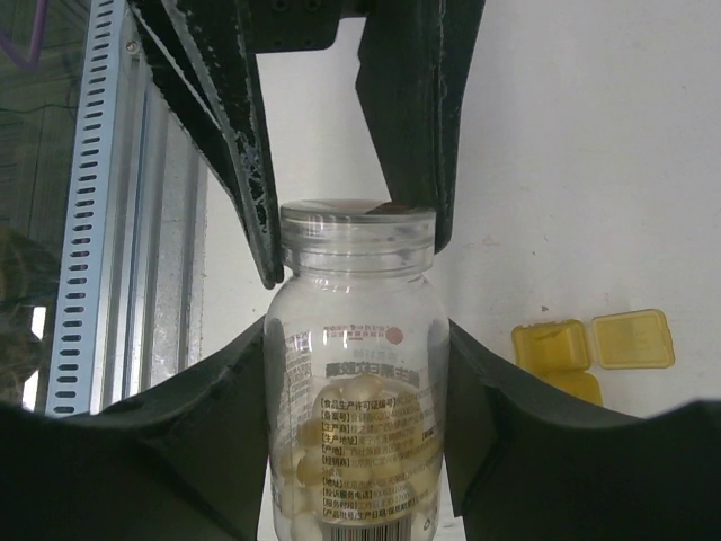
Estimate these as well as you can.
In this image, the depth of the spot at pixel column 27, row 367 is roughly 338 millimeters.
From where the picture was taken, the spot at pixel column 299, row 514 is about 109 millimeters away.
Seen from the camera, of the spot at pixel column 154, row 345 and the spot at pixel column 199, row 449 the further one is the spot at pixel column 154, row 345.
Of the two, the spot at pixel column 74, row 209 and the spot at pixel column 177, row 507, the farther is the spot at pixel column 74, row 209.
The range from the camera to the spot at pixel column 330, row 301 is 101 millimeters.
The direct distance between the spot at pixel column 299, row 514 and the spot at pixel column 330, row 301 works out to 55 millimeters.
